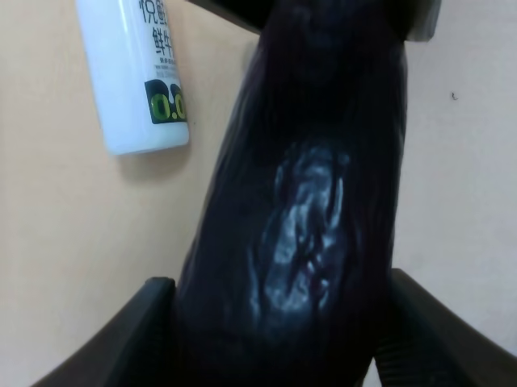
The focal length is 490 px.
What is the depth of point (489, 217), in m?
0.302
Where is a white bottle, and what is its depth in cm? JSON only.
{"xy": [126, 32], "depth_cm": 28.9}
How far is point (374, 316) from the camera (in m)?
0.090
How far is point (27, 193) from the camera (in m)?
0.407
